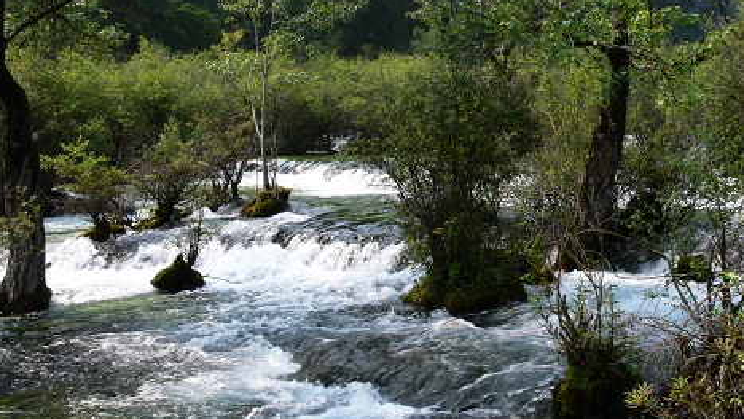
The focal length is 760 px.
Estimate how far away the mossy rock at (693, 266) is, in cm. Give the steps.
Opposite edges: (674, 268), (711, 268)
Actual span: about 27.2 cm
Span in the image = 711 - 674 = 37 px
Depth = focal length * actual span / span in the image = 760 * 27.2 / 37 = 558.7 cm
